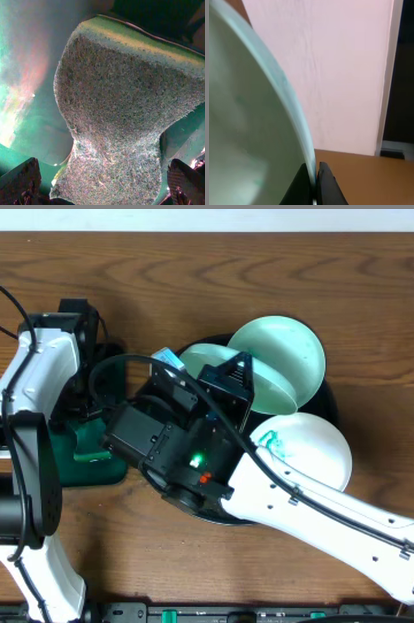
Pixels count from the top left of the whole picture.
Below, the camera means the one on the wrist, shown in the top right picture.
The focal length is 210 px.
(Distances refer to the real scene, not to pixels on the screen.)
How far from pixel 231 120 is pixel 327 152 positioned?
88.5 cm

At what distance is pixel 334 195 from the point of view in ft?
0.211

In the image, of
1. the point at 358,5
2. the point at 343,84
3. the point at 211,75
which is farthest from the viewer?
the point at 343,84

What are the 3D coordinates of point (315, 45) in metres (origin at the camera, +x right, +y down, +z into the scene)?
(0.010, -0.152, 0.556)

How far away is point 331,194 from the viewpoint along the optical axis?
6.5 centimetres

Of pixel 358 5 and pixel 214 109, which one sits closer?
pixel 214 109

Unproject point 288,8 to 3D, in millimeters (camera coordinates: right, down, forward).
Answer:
(-53, -220, 491)

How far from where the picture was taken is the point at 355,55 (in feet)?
1.837

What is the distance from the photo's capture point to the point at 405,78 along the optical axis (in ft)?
3.210

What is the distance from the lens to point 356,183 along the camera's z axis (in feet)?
2.764

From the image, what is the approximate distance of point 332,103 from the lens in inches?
28.35

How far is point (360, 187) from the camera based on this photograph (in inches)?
32.56

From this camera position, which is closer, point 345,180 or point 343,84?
point 343,84

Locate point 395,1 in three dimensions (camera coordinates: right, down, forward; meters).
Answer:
(0.178, -0.215, 0.445)

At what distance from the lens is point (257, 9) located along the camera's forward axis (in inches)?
20.00

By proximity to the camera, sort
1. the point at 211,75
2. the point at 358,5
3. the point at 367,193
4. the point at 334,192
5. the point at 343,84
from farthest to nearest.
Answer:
the point at 367,193 → the point at 343,84 → the point at 358,5 → the point at 211,75 → the point at 334,192

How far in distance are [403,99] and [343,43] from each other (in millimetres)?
583

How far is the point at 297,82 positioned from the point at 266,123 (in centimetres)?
57.7

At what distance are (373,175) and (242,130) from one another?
857mm

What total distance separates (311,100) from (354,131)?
0.229m

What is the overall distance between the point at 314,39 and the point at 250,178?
0.470 meters

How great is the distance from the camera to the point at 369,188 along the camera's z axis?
2.700ft

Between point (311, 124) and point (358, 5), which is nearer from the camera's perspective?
point (358, 5)
